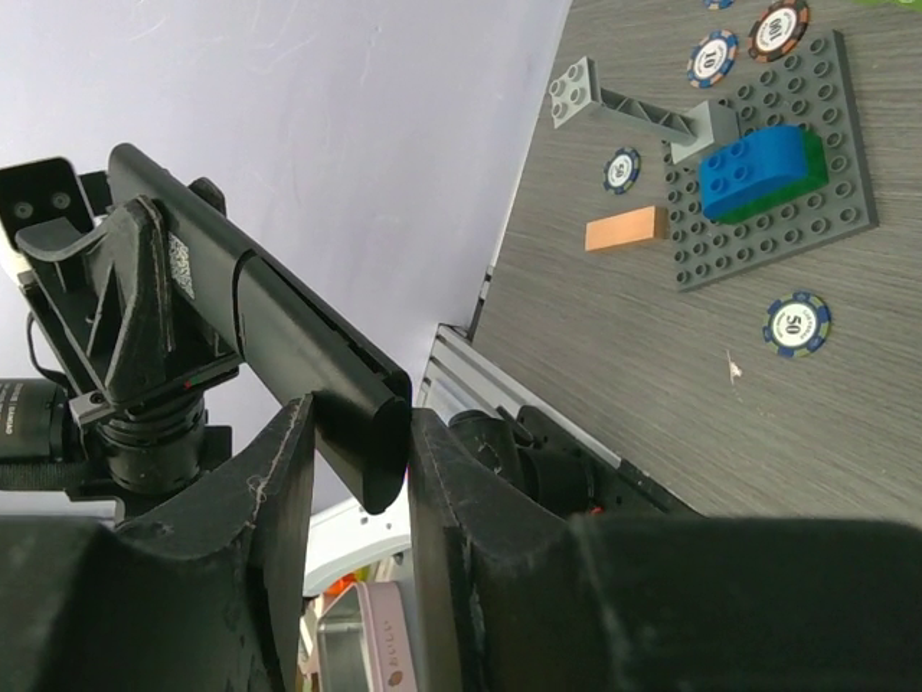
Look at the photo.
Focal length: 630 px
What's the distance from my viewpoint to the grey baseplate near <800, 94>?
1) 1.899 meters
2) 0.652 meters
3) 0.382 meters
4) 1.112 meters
3)
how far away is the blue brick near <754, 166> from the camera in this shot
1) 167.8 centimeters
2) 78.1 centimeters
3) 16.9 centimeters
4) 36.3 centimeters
4)
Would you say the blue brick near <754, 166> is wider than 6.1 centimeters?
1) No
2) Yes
1)
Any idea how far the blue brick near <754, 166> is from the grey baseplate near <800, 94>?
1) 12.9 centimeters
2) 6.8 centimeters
2)
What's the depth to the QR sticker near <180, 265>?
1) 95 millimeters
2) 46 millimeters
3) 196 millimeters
3)
